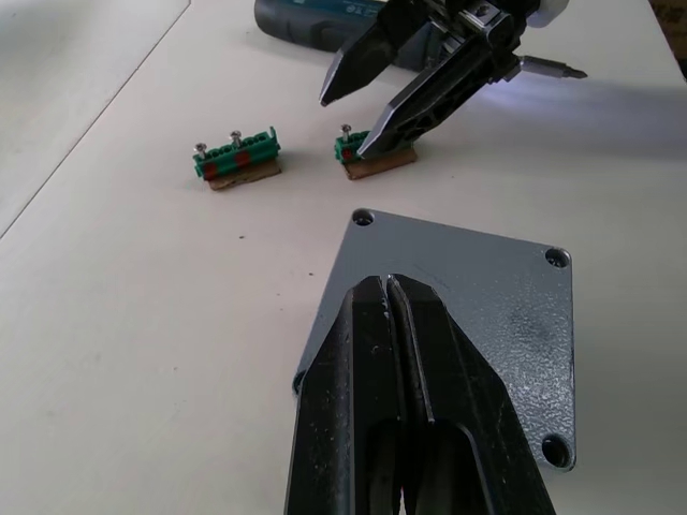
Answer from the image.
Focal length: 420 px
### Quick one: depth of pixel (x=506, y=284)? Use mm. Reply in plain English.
The camera is separated from pixel (x=506, y=284) by 134mm.

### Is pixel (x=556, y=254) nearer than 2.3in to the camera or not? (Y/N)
N

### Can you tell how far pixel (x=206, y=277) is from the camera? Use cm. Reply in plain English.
Seen from the camera, pixel (x=206, y=277) lies at a depth of 20.8cm.

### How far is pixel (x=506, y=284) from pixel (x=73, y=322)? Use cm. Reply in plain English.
The 3D distance between pixel (x=506, y=284) and pixel (x=73, y=322) comes to 19.0cm.

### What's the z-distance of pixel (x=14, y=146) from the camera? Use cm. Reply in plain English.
From the viewpoint of this photo, pixel (x=14, y=146) is 27.0cm away.

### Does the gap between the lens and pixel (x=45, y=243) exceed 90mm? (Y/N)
Y

